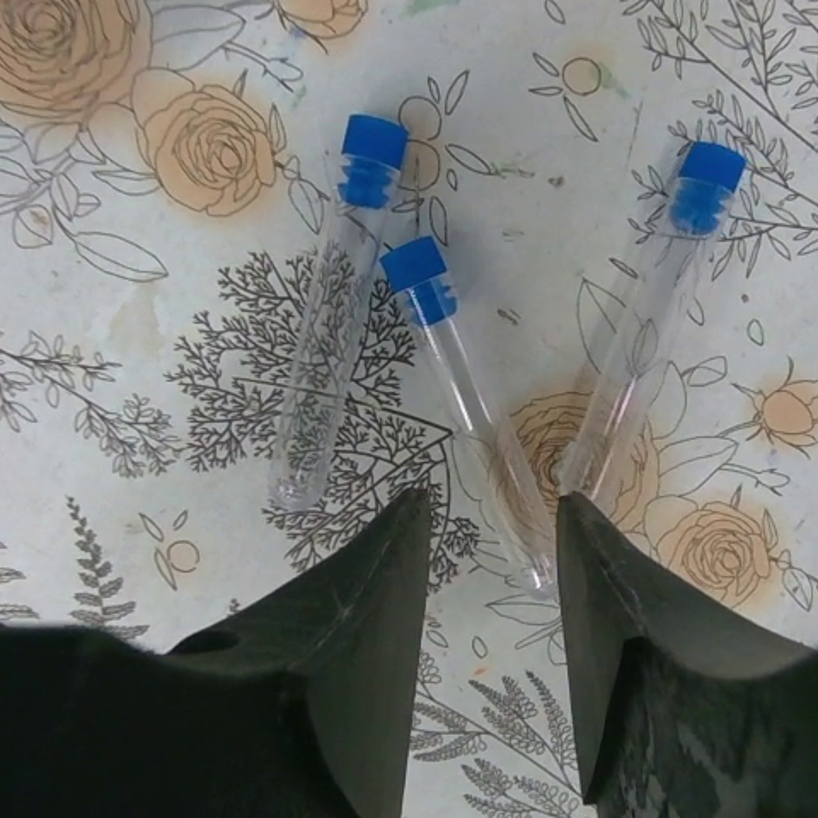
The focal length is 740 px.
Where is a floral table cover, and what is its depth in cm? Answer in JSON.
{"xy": [50, 183], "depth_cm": 15.6}
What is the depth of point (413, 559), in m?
0.119
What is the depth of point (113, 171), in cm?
15.7
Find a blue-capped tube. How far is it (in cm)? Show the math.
Position in the image: (375, 137)
Endpoints: (290, 510), (379, 118)
Span in pixels = √((379 − 290)² + (510 − 118)²) = 402 px
Actual span ≈ 8.7 cm
Depth = focal length × actual span / span in pixels = 740 × 8.7 / 402 = 16.0 cm
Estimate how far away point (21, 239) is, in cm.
15.7
